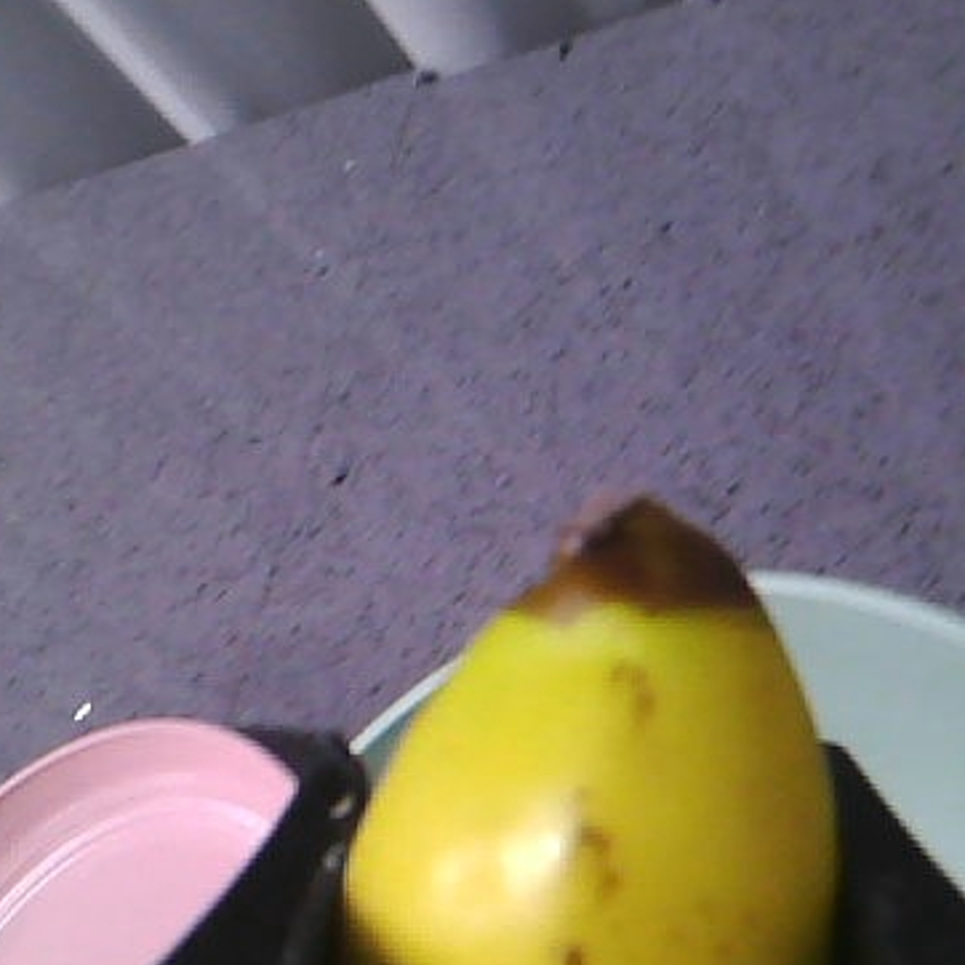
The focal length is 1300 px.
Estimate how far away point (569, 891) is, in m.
0.077
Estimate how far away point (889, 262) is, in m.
0.385
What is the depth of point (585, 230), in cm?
46.4
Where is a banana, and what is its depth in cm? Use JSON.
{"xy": [590, 878], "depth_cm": 7.7}
